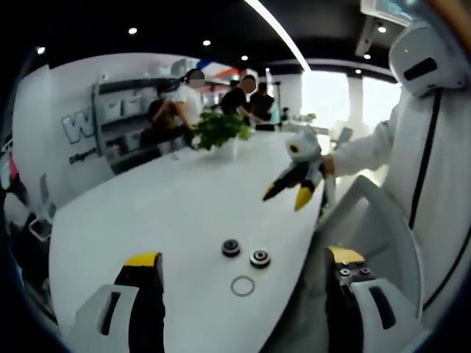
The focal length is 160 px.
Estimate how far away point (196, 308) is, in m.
0.201
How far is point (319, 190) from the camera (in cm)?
55.2
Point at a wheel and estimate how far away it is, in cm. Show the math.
Pixel: (230, 248)
Edge pixels: (221, 248), (240, 248)
Span in pixels = 240 - 221 = 19 px
Actual span ≈ 4.0 cm
Depth = focal length * actual span / span in pixels = 160 * 4.0 / 19 = 33.7 cm
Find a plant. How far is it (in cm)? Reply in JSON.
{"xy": [221, 128], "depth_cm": 84.6}
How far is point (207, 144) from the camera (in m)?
0.911
